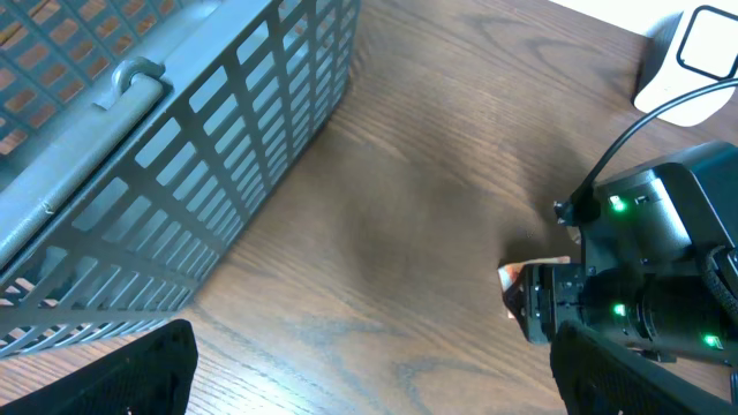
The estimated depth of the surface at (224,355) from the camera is 358 millimeters.
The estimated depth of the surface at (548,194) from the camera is 444 millimeters.
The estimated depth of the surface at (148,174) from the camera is 177 millimeters.
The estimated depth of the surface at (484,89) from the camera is 488 millimeters.
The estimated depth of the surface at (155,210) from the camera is 201 millimeters.
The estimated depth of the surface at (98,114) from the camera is 123 millimeters.
